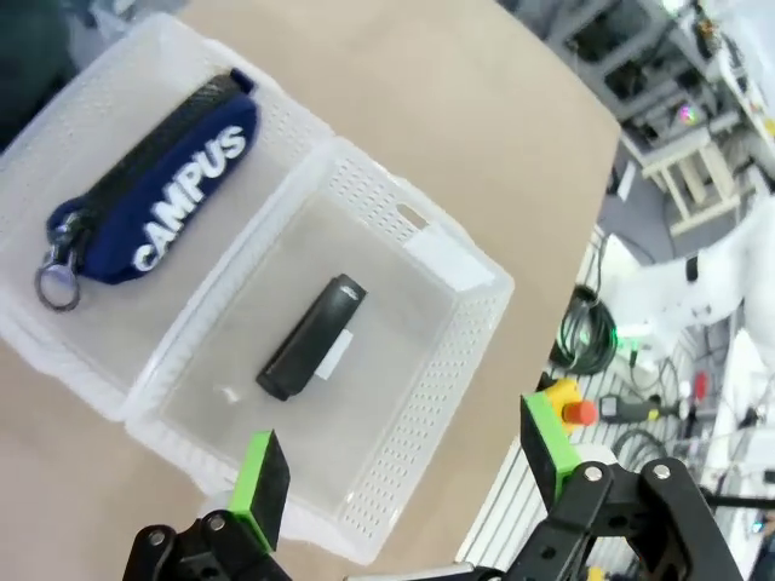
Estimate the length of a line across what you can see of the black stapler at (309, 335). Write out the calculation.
True span ≈ 3.3 cm
Endpoints: (296, 325), (329, 350)
Span in the image = √((329 − 296)² + (350 − 325)²) = 41 px
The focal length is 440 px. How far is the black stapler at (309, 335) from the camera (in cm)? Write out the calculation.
Distance = focal length × true span / span in the image = 440 × 3.3 / 41 = 35.4 cm
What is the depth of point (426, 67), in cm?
51.0
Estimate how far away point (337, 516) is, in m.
0.367
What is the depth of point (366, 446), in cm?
39.3
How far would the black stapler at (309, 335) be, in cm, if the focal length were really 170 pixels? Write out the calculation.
Distance = focal length × true span / span in the image = 170 × 3.3 / 41 = 13.7 cm
